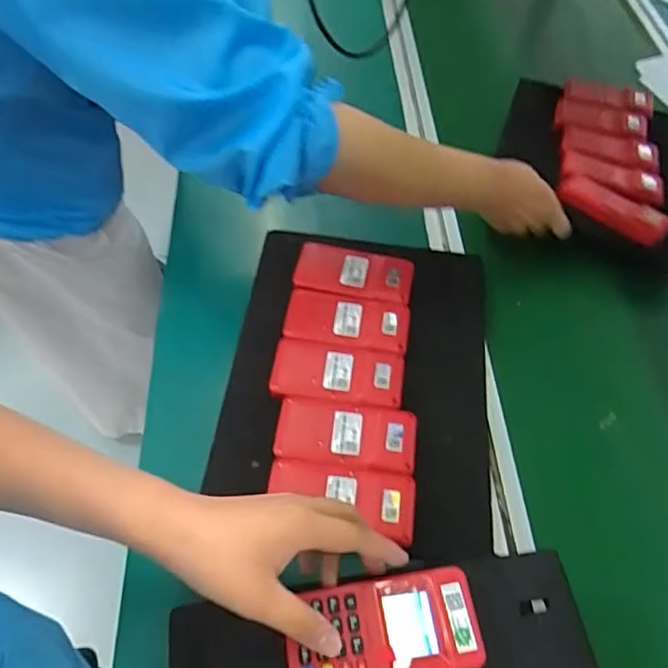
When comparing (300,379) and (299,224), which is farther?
(299,224)

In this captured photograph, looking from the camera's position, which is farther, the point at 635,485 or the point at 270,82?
the point at 635,485

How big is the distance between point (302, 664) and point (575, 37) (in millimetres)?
1355

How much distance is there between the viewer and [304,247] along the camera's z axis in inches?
24.64

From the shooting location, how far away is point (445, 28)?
1060 mm

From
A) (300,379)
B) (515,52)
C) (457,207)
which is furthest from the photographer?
(515,52)

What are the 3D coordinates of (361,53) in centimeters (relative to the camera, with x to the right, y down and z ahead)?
(2.7, -28.1, 59.1)

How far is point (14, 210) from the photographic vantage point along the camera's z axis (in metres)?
0.72

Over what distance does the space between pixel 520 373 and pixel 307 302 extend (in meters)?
0.30

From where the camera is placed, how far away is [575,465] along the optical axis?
0.73 meters

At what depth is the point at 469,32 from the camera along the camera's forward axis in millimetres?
1076

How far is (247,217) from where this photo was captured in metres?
0.73

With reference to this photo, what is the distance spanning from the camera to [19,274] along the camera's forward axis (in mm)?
847

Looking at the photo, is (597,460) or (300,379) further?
(597,460)

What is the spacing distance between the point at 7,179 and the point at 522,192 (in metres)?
0.59

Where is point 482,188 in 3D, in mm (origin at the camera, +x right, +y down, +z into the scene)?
(148, -143, 572)

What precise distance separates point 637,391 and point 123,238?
2.551ft

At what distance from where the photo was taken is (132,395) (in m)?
1.12

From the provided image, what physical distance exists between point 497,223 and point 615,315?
18.0 cm

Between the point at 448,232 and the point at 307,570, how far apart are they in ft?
1.28

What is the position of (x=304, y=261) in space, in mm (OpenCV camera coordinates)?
(-31, -76, 613)

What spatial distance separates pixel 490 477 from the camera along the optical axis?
0.51 metres

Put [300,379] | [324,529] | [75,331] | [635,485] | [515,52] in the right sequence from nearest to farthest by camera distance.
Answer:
[324,529] < [300,379] < [635,485] < [75,331] < [515,52]
